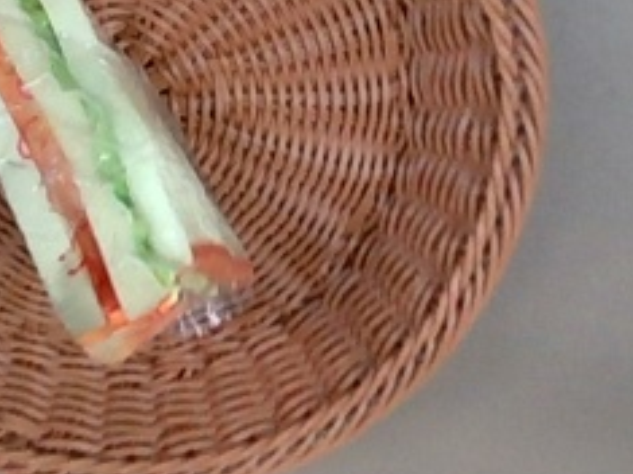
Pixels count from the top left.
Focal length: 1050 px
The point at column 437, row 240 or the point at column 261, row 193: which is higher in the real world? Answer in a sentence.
The one that's higher is the point at column 437, row 240.
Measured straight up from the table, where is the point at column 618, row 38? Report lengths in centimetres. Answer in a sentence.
Relative to the table, the height of the point at column 618, row 38 is 0.0cm.
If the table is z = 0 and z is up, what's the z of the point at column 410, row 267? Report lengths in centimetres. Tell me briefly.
The point at column 410, row 267 is 3.8cm above the table.
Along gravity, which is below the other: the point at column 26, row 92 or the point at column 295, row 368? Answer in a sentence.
Of the point at column 26, row 92 and the point at column 295, row 368, the point at column 295, row 368 is lower.
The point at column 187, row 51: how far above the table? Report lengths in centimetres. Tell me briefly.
The point at column 187, row 51 is 2.0cm above the table.
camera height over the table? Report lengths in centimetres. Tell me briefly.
The lens's height over the table is 39.5cm.
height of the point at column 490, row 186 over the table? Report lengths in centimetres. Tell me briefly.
The point at column 490, row 186 is 6.1cm above the table.
